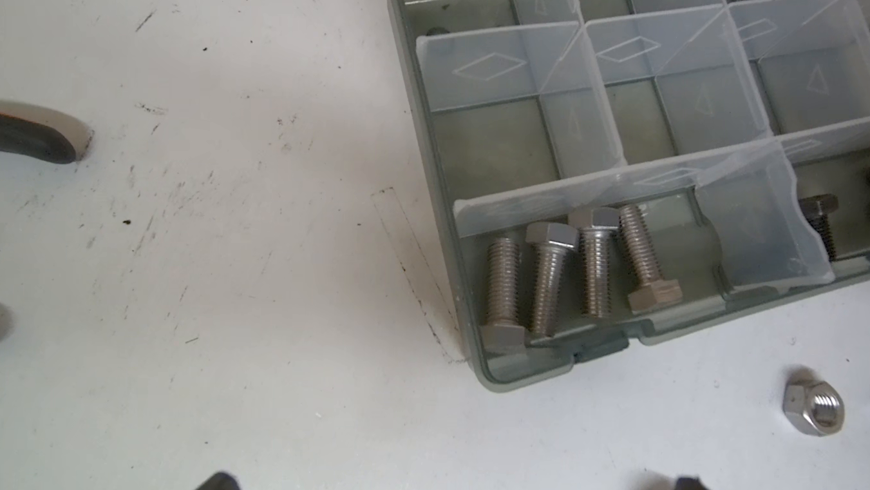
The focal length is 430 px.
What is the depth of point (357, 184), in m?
0.215
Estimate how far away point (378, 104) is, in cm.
22.5
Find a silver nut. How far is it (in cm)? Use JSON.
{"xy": [811, 399], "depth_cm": 21.7}
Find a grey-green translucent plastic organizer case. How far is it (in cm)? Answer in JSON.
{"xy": [686, 55], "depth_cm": 22.1}
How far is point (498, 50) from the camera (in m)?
0.187
